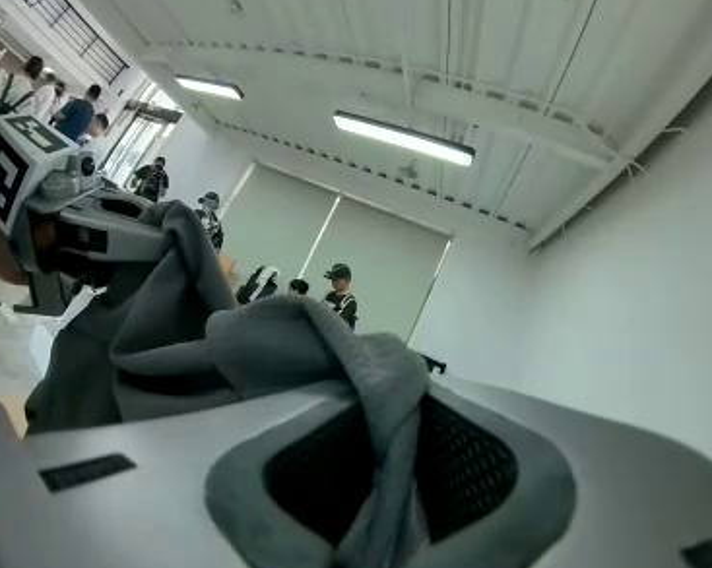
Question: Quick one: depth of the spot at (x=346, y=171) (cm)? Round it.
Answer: 384 centimetres

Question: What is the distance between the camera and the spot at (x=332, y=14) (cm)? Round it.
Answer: 148 centimetres

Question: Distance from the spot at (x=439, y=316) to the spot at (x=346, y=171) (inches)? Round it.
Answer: 90 inches

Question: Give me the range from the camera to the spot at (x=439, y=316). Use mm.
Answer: 3269 millimetres

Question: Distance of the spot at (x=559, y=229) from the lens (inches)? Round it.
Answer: 97 inches

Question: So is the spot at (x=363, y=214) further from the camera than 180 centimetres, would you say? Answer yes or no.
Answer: yes

